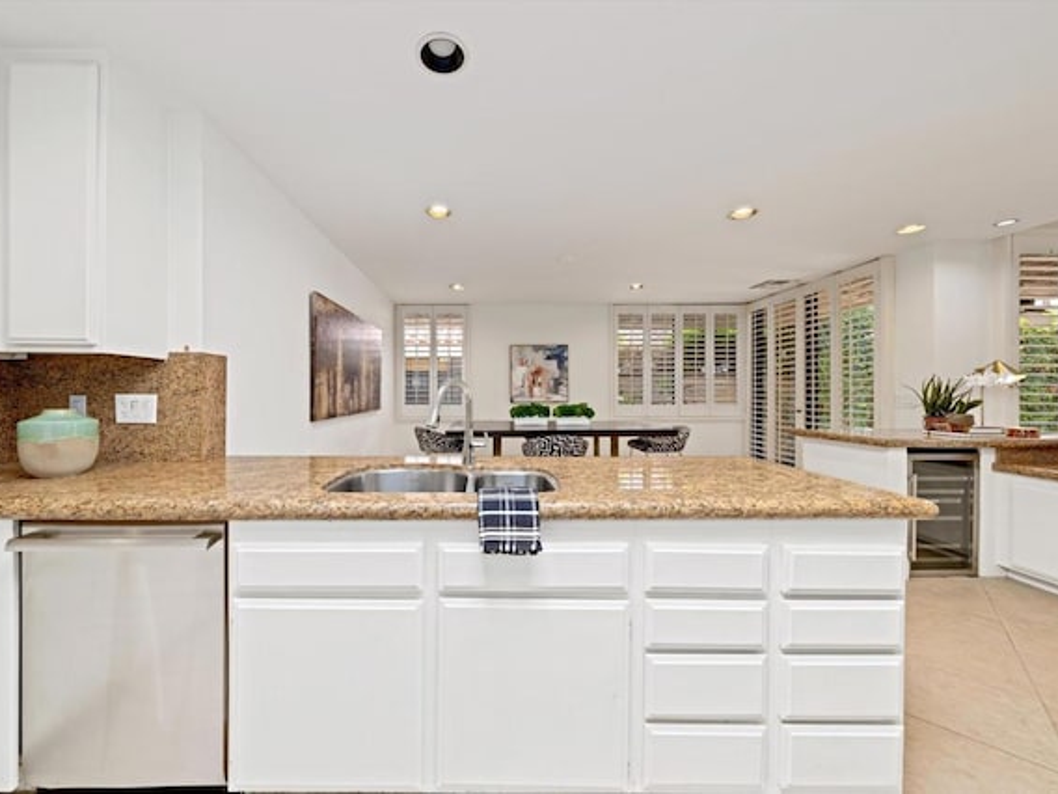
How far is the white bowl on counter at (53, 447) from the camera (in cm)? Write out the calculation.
Endpoints: (16, 442), (100, 442)
Physical size ~ 27.8 cm
Size in pixels = 100 - 16 = 84 px
Focal length ~ 540 px
Distance from the camera = focal length * physical size / size in pixels = 540 * 27.8 / 84 = 178.7 cm
